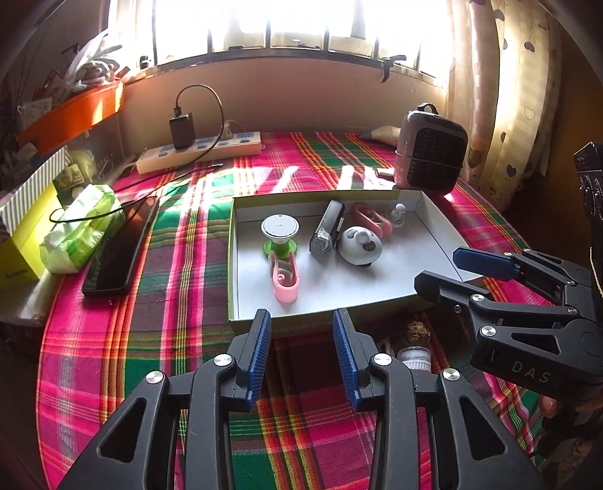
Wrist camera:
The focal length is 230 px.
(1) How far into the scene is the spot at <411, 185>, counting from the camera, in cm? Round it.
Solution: Around 32 cm
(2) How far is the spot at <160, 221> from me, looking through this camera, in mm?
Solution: Around 255 mm
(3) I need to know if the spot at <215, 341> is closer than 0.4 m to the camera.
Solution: Yes
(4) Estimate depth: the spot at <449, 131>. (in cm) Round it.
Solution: Around 25 cm
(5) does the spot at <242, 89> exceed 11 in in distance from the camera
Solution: Yes
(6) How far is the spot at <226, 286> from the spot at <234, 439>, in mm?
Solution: Around 130 mm
